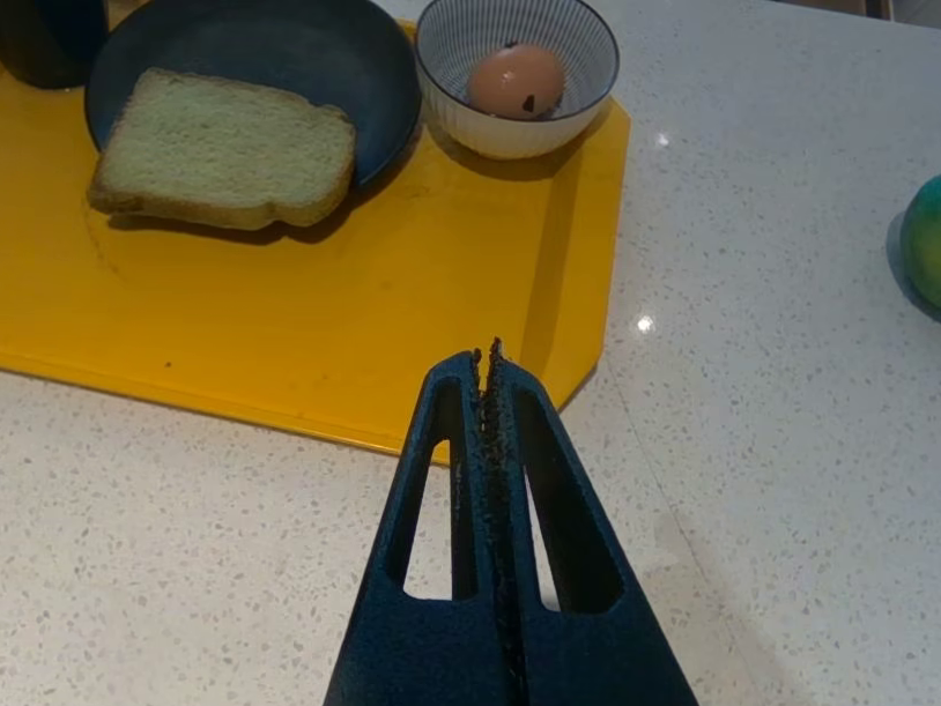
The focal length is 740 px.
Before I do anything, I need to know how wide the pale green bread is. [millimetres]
Looks like 136 mm.
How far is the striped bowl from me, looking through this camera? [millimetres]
It's 401 mm away.
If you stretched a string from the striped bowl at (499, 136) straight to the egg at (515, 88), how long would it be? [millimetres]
Around 47 mm, point to point.
